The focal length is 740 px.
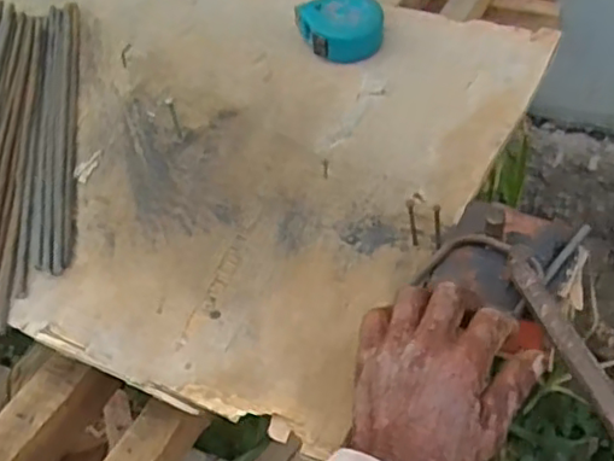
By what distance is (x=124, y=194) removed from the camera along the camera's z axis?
0.656 metres

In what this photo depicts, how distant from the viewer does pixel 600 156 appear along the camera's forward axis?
1.464 meters

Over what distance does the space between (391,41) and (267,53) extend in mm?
129

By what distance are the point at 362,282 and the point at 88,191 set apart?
267 mm

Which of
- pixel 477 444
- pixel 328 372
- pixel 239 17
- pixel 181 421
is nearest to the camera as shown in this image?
pixel 477 444

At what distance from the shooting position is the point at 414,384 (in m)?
0.424

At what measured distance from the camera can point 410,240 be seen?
1.916 feet

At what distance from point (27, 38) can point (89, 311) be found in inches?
15.81

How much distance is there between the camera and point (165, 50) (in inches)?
31.49

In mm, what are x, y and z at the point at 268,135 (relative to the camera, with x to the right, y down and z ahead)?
(-35, -87, 685)

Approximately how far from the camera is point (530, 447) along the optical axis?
181.5cm

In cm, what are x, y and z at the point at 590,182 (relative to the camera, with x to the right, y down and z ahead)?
(57.1, -9.6, 147.4)

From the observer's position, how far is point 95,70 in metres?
0.788

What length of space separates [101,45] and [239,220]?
0.327 m

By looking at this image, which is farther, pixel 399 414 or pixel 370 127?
pixel 370 127

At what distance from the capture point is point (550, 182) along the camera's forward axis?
1.510m

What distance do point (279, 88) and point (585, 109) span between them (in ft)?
3.033

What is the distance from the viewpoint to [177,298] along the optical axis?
1.877ft

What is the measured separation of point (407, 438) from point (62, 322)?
292mm

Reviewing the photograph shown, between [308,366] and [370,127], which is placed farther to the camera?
[370,127]

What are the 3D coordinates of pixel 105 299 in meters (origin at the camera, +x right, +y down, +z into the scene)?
(-0.155, 0.054, 0.581)

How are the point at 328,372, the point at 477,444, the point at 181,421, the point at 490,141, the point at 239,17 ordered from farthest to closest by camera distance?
the point at 239,17
the point at 490,141
the point at 181,421
the point at 328,372
the point at 477,444
